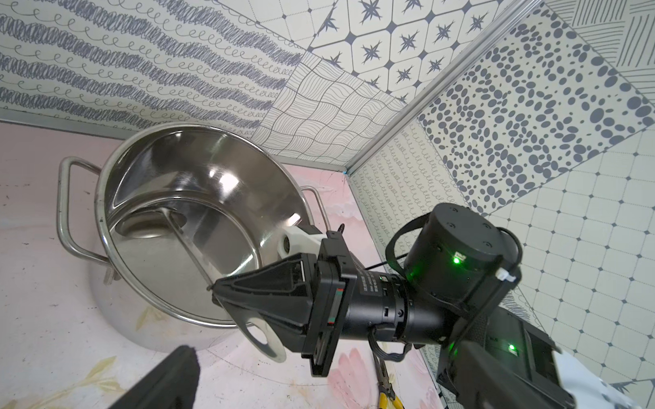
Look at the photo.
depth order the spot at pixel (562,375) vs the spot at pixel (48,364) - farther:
The spot at pixel (48,364)
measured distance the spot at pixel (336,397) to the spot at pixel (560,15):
84.6 centimeters
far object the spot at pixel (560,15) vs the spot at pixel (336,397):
The spot at pixel (560,15)
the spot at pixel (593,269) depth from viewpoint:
52.4 centimeters
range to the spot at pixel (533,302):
59.0 centimeters
